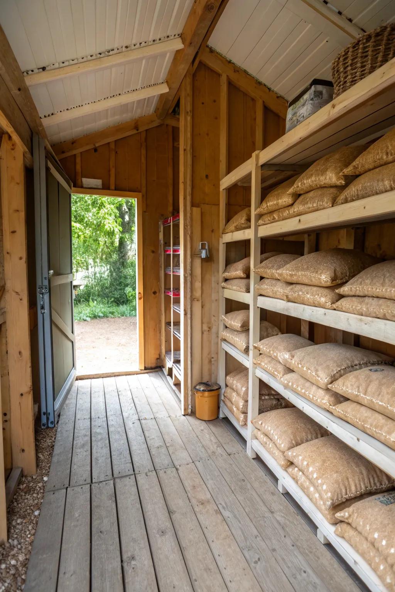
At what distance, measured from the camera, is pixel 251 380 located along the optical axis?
8.46 ft

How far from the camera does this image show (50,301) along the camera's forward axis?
298 cm

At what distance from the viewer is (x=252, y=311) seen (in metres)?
2.58

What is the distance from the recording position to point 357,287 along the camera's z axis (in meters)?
1.61

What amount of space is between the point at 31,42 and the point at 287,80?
2166mm

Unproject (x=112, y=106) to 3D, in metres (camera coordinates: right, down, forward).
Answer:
(-0.82, -1.85, 3.18)

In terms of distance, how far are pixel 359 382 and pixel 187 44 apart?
2.76 meters

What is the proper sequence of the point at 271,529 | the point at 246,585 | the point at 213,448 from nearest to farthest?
the point at 246,585
the point at 271,529
the point at 213,448

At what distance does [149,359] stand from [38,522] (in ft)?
9.19

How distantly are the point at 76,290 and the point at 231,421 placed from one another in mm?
7838

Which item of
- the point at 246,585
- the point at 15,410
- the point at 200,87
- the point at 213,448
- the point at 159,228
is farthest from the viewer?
the point at 159,228

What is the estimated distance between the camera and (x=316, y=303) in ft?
6.11

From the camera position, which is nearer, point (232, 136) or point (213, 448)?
point (213, 448)

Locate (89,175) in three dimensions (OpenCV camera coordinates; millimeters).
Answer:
(-1399, -1564, 4223)

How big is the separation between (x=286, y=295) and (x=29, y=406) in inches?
77.7

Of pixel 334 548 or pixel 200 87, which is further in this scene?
pixel 200 87

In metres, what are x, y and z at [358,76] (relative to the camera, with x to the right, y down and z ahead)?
(0.78, -1.06, 1.58)

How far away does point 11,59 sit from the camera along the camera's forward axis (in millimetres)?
2014

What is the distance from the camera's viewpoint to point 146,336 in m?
4.65

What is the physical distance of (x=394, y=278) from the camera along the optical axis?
144cm

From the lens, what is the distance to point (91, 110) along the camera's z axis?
3.11 meters

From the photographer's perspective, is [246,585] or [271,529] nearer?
[246,585]

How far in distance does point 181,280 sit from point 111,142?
7.41 ft
